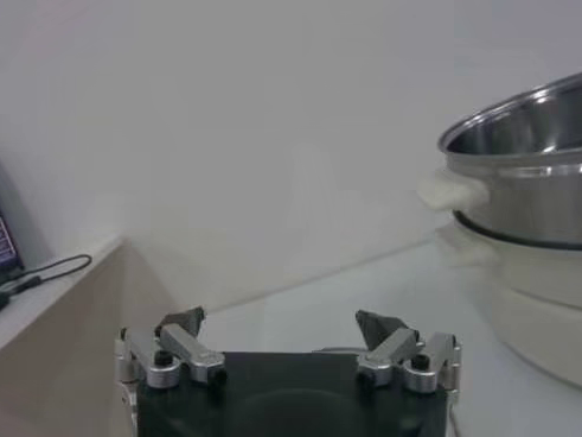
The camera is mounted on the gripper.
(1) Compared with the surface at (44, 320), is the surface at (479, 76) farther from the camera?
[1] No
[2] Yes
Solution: [1] No
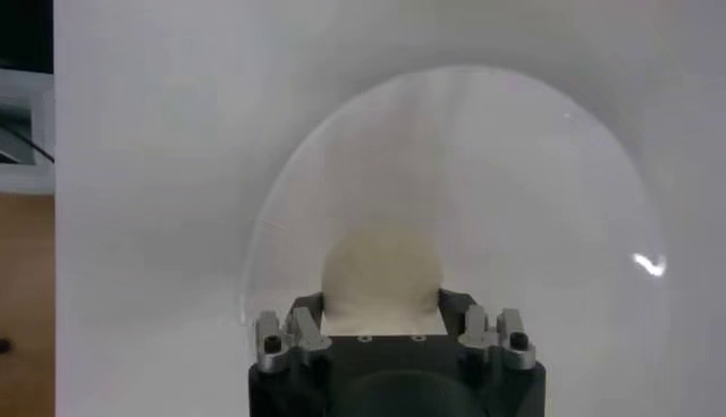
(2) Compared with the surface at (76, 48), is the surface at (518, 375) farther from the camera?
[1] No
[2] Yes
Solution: [1] No
